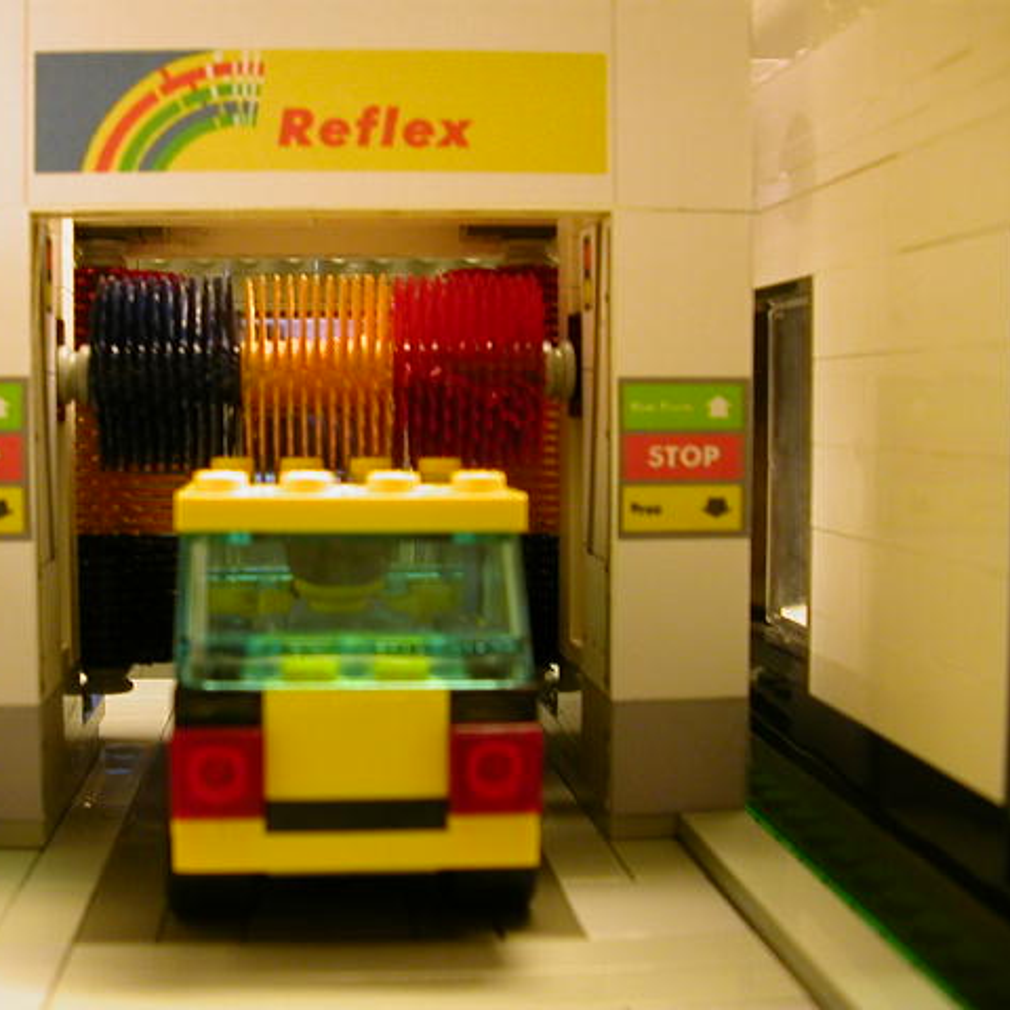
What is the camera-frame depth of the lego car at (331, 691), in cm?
15.9
